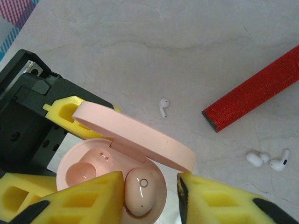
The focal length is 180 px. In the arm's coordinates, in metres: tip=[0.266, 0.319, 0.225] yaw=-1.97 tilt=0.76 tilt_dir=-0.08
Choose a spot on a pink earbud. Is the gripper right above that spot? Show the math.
Pink earbud: pixel (140, 189)
Going straight down, the gripper lands at: (150, 181)
Gap right in the image ≈ -0.003 m
Gap up in the image ≈ -0.002 m
Image right, in the arm's axes = (cos(yaw), sin(yaw)) = (cos(-1.97), sin(-1.97)) = (-0.389, -0.921)
Image up, in the arm's axes = (-sin(yaw), cos(yaw)) = (0.921, -0.389)
Move = gap right * image right + gap up * image up = -0.003 * (-0.389, -0.921) + (-0.002) * (0.921, -0.389) = (-0.001, 0.004) m
Goal = tip + move = (0.266, 0.319) + (-0.001, 0.004) = (0.265, 0.323) m
Length of the move = sqrt((-0.001)^2 + 0.004^2) = 0.004 m
Lined up (within 0.02 m)? 0.004 < 0.02, so yes
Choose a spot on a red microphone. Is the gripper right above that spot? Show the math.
Red microphone: pixel (252, 95)
Going straight down, the gripper lands at: (150, 181)
Gap right in the image ≈ 0.096 m
Gap up in the image ≈ 0.095 m
Image right, in the arm's axes = (cos(yaw), sin(yaw)) = (cos(-1.97), sin(-1.97)) = (-0.389, -0.921)
Image up, in the arm's axes = (-sin(yaw), cos(yaw)) = (0.921, -0.389)
Move = gap right * image right + gap up * image up = 0.096 * (-0.389, -0.921) + 0.095 * (0.921, -0.389) = (0.050, -0.125) m
Goal = tip + move = (0.266, 0.319) + (0.050, -0.125) = (0.316, 0.194) m
Length of the move = sqrt(0.050^2 + (-0.125)^2) = 0.135 m
Lined up (within 0.02 m)? 0.135 >= 0.02, so no
